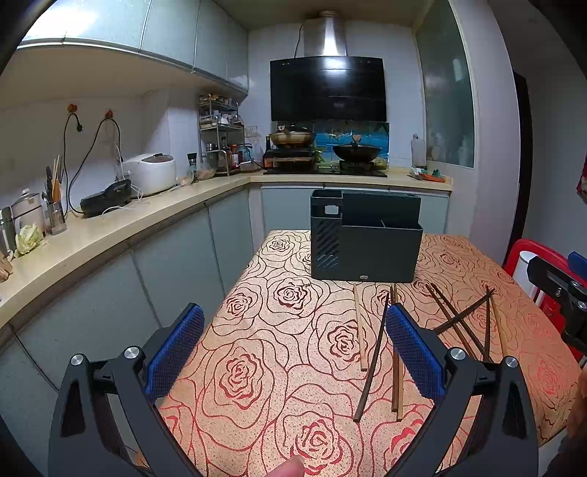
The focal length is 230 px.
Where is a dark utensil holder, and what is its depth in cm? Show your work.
Position in the image: (349, 222)
Endpoints: (364, 280), (367, 192)
Size in the image = sqrt((367 - 364)**2 + (280 - 192)**2) = 88 px
Actual size ~ 16.8 cm
Depth = focal length * actual size / size in the image = 230 * 16.8 / 88 = 43.9 cm
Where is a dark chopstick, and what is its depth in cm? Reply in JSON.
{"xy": [369, 378], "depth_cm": 22.3}
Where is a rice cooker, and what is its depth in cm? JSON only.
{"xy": [151, 173], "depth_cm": 88.1}
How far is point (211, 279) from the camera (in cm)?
95.7
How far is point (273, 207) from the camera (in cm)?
131.6
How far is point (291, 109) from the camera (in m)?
1.445
